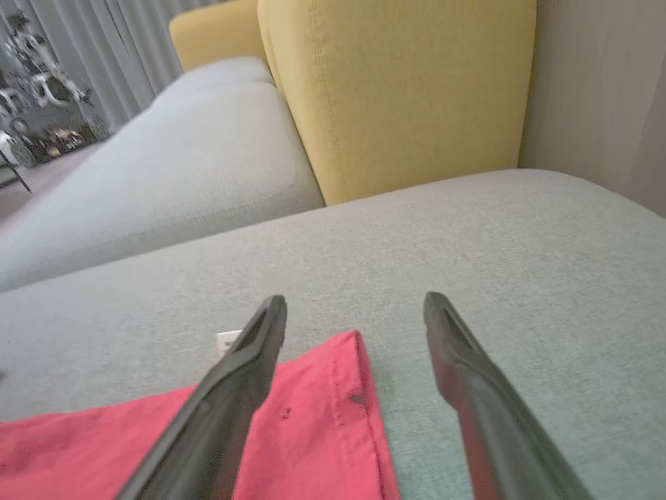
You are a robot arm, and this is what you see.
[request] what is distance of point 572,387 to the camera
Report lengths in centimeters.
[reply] 16.7 centimeters.
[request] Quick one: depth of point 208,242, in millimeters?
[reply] 379 millimeters.
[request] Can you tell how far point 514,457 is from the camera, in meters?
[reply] 0.055 meters.
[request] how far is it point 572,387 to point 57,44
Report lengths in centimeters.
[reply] 406.0 centimeters.
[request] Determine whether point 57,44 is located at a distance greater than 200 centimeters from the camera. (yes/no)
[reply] Yes.
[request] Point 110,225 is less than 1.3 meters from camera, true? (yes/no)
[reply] Yes.
